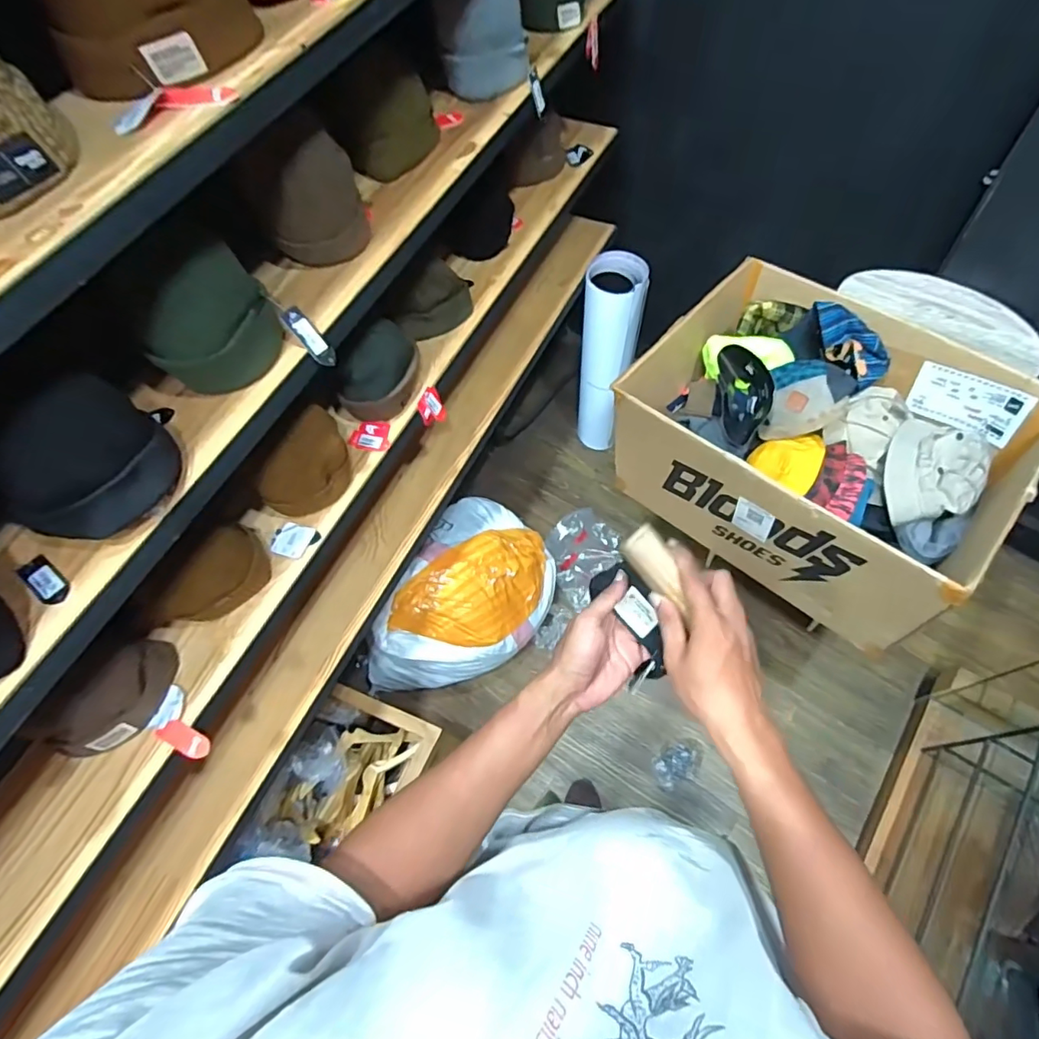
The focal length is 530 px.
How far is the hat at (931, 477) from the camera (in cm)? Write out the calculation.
Edges: (883, 467), (990, 467)
Physical size ≈ 20.9 cm
Size in the image = 990 - 883 = 107 px
Depth = focal length * physical size / size in the image = 530 * 20.9 / 107 = 103.5 cm
